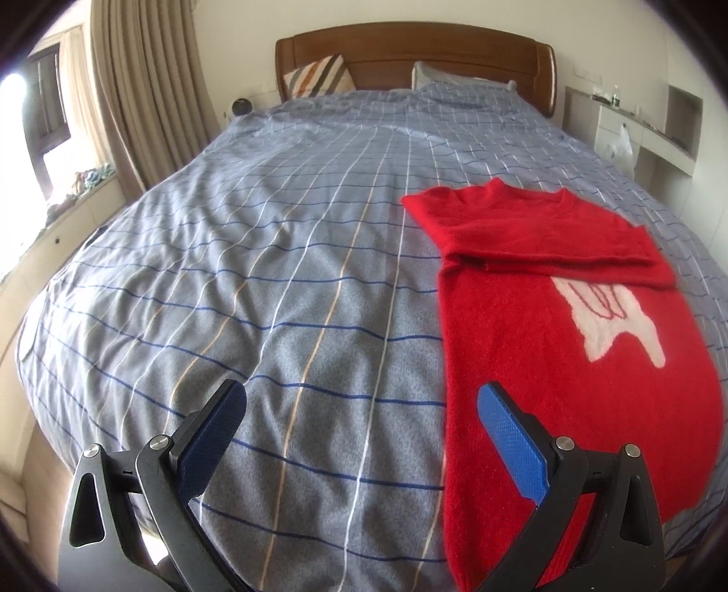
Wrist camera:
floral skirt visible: no
camera-to-whole red knitted sweater at pixel (560, 346) distance (millimeters): 163
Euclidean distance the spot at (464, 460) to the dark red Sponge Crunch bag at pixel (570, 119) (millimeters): not in this picture
pixel of the grey checked bedspread: (296, 283)
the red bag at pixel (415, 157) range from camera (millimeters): no red bag in this image
